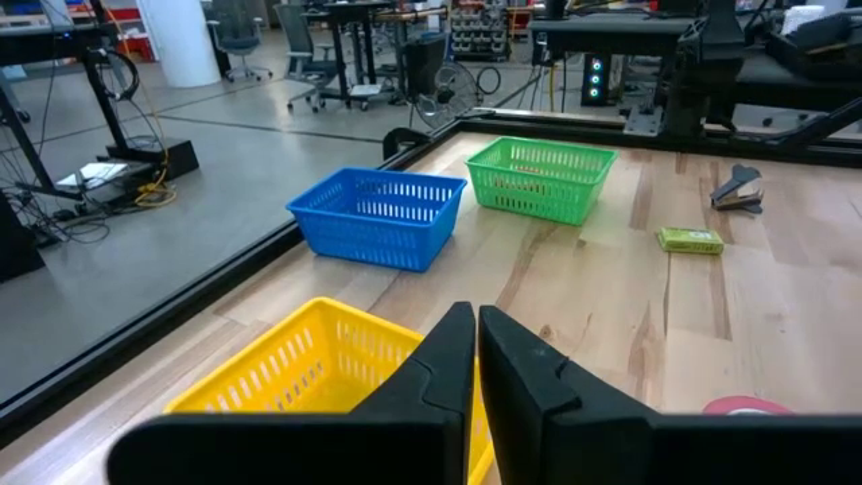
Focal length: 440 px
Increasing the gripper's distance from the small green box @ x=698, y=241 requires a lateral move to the left.
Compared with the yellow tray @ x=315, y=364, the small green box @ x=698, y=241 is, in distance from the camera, farther.
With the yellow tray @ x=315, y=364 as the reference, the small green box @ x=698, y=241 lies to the right in the picture.
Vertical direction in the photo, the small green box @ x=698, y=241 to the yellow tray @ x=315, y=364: down.
